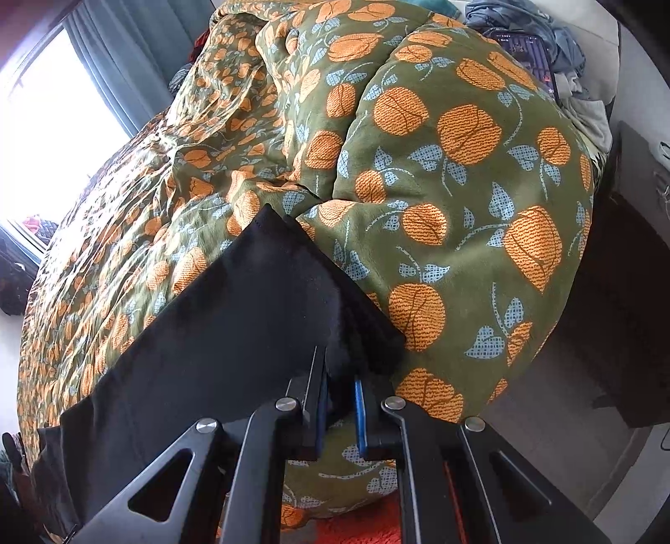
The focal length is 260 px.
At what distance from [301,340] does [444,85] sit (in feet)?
0.60

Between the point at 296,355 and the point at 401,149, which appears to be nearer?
the point at 296,355

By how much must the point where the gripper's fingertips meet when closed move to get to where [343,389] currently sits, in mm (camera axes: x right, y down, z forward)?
(1, 9, -18)

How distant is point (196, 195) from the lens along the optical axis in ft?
0.95

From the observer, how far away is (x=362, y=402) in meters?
0.08

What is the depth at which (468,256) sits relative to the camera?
0.431ft

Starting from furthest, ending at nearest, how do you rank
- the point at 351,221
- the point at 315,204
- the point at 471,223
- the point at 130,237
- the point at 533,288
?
the point at 130,237 > the point at 315,204 > the point at 351,221 > the point at 471,223 > the point at 533,288

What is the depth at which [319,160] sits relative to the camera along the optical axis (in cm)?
19.0

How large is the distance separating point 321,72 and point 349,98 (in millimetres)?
56

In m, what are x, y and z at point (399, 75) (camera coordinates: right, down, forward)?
(0.042, -0.148, 0.129)

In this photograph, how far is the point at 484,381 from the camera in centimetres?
11.1

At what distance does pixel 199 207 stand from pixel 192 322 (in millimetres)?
172

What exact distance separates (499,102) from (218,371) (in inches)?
9.68

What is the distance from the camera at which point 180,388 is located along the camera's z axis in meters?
0.14

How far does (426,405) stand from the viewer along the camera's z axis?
0.363 feet

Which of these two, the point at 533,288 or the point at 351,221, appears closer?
the point at 533,288

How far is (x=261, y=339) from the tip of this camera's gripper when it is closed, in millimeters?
45

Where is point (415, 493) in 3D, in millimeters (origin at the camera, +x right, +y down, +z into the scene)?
(17, 46, 43)

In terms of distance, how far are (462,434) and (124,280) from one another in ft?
1.28

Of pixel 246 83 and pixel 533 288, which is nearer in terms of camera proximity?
pixel 533 288

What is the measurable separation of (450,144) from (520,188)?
0.170 ft

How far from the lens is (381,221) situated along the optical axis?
0.15 m

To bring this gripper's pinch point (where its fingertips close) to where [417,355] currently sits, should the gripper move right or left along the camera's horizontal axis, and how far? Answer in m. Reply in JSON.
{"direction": "right", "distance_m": 0.037}

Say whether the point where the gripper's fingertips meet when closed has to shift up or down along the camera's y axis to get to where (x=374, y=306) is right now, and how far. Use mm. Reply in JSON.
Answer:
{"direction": "up", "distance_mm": 28}

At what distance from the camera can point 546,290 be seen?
113 mm

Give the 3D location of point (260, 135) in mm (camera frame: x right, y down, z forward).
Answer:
(-114, -224, 316)

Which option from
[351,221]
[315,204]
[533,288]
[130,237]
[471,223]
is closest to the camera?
[533,288]
